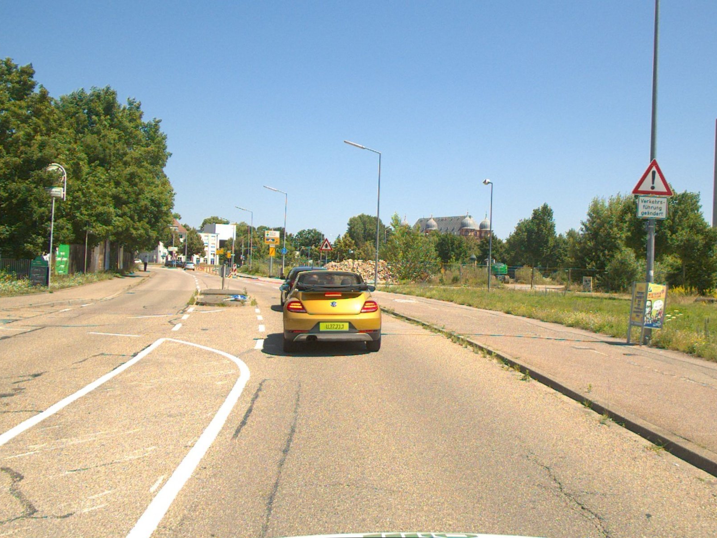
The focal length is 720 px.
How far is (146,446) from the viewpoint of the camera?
6339 millimetres

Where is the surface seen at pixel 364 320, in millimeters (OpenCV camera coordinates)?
(100, 835, 12256)

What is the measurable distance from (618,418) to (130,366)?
285 inches

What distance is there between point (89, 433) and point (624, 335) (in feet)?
41.9

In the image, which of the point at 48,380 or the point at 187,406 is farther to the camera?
the point at 48,380

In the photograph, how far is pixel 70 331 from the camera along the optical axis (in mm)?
16429

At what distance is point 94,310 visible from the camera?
2289 centimetres

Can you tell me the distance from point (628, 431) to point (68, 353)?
9.67 m

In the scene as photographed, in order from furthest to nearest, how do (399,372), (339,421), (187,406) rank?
(399,372) → (187,406) → (339,421)

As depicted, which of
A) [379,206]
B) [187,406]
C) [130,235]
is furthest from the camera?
[130,235]

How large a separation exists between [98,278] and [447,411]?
127 feet

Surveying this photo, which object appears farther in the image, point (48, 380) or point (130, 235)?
point (130, 235)

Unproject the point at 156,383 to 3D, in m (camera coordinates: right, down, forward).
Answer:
(-2.65, 1.44, 9.63)

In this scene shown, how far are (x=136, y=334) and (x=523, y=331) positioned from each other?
9036 millimetres

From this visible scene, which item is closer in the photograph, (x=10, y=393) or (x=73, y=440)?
(x=73, y=440)

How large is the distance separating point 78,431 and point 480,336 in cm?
1051

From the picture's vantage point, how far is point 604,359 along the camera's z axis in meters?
12.1

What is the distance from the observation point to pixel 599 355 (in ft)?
41.3

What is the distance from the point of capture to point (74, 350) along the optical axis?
13.3 metres

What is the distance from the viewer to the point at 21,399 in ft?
28.3

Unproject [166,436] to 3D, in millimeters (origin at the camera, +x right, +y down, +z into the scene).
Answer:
(-1762, 1465, 6731)

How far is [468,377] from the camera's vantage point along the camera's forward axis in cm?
1032

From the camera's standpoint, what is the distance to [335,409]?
8120 millimetres
